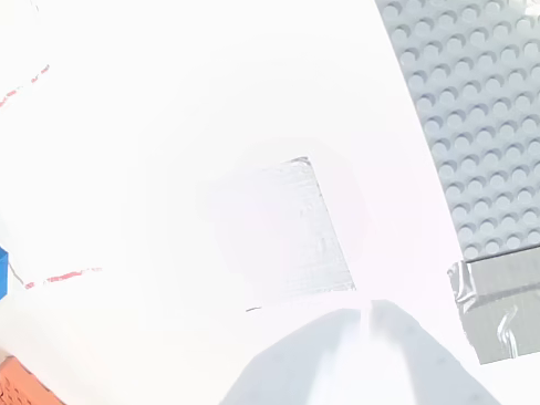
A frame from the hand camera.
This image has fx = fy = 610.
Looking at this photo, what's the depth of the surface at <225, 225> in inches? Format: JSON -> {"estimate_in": 9.5}
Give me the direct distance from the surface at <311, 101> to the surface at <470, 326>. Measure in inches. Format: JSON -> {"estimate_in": 4.2}
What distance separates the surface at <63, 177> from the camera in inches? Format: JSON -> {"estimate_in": 10.3}
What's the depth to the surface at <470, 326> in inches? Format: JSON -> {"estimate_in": 8.7}
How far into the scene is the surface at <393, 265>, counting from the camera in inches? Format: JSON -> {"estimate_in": 8.8}
